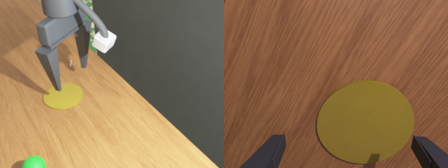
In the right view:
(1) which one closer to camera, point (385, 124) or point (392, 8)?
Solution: Point (392, 8).
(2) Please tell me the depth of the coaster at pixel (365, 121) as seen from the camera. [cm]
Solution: 16.5 centimeters.
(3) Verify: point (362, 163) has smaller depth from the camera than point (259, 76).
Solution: No.
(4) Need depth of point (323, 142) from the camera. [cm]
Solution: 17.4 centimeters.
